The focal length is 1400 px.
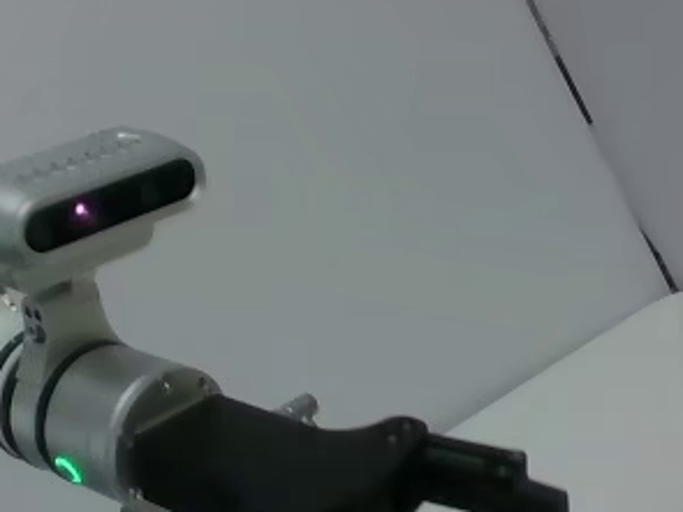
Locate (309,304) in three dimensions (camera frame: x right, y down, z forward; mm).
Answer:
(-22, 33, 934)

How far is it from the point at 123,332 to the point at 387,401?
0.610ft

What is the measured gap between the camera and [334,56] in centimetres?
93.6

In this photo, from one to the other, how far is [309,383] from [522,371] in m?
0.15

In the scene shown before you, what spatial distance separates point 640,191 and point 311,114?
0.23 meters

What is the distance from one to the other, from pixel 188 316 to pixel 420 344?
0.529ft

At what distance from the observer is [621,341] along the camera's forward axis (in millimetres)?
947

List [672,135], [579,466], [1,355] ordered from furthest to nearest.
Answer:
1. [672,135]
2. [579,466]
3. [1,355]

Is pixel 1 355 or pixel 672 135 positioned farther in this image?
pixel 672 135

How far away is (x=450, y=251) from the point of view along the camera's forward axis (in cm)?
96.0

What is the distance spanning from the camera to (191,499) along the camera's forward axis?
18.93 inches

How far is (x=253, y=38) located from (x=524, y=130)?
19.8 centimetres

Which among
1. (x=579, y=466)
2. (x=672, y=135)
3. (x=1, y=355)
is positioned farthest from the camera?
(x=672, y=135)

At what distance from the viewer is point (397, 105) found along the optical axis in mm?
948

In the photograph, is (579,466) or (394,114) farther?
(394,114)

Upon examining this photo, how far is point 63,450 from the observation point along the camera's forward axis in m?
0.52

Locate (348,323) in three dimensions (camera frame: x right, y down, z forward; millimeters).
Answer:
(5, 45, 942)

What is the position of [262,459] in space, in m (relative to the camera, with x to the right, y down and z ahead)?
(-0.027, 0.070, 0.481)

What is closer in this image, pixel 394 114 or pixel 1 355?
pixel 1 355

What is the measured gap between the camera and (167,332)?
908 millimetres

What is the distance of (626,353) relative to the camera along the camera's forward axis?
36.16 inches

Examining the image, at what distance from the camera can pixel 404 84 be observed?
94.9cm

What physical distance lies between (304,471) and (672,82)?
49.0 centimetres
